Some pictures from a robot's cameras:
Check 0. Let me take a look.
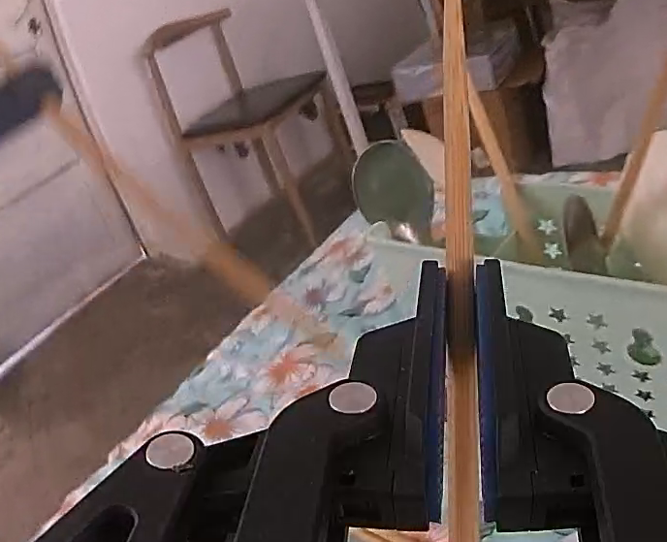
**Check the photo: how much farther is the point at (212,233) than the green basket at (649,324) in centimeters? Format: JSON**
{"answer_cm": 171}

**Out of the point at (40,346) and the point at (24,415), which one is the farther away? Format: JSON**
{"answer": "point at (40,346)"}

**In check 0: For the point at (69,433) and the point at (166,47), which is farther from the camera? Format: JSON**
{"answer": "point at (166,47)"}

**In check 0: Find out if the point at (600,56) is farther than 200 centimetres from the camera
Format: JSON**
{"answer": false}

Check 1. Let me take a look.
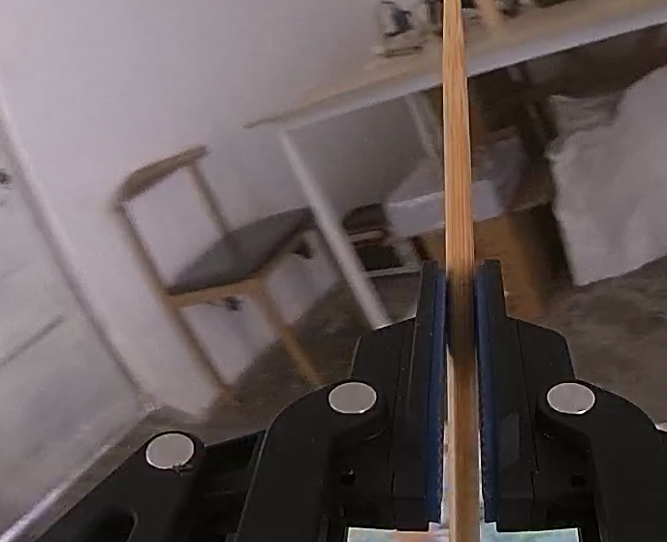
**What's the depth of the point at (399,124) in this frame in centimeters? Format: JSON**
{"answer_cm": 240}

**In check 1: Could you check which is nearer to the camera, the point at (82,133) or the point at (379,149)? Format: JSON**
{"answer": "point at (82,133)"}

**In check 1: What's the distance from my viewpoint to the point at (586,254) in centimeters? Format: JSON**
{"answer_cm": 140}

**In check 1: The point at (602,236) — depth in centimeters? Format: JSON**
{"answer_cm": 137}

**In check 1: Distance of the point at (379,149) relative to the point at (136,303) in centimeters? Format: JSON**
{"answer_cm": 116}

